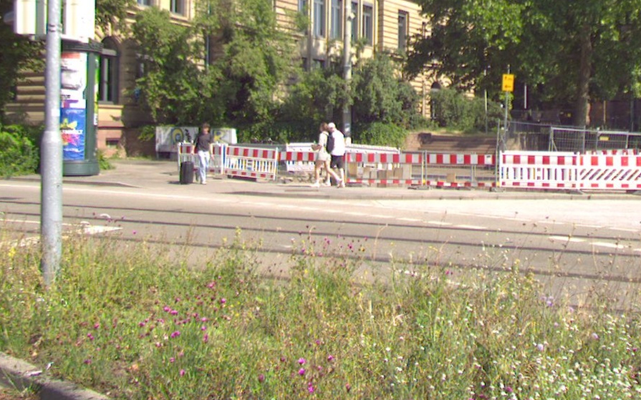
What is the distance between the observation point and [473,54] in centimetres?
3403

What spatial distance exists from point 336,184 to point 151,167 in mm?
12075

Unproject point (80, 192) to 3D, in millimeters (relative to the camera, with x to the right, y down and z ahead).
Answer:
(-6243, -219, 19460)

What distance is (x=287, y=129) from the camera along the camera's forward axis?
29913mm

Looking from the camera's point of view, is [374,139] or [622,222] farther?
[374,139]

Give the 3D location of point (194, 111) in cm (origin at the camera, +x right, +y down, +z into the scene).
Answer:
(-561, -385, 3237)

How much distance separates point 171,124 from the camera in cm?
3344

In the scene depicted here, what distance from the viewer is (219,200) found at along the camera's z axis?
17407 mm

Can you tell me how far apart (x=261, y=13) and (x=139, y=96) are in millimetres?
8270

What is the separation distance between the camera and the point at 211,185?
876 inches

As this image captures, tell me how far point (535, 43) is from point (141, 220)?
911 inches

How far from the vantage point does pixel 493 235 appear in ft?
34.4

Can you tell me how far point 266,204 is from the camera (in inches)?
633

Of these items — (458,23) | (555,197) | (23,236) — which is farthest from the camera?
(458,23)

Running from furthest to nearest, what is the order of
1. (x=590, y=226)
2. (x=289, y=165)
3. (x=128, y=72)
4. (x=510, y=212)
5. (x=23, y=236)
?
(x=128, y=72)
(x=289, y=165)
(x=510, y=212)
(x=590, y=226)
(x=23, y=236)

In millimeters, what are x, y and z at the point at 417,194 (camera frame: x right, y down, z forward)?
(2524, -127, 18583)

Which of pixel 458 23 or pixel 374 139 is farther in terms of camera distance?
pixel 458 23

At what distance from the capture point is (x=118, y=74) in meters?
33.6

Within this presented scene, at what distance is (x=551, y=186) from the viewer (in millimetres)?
19145

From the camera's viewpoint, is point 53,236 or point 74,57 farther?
point 74,57

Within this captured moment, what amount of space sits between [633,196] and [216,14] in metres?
19.9

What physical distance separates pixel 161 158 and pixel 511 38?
16.3 meters

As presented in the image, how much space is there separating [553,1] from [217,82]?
15855 mm
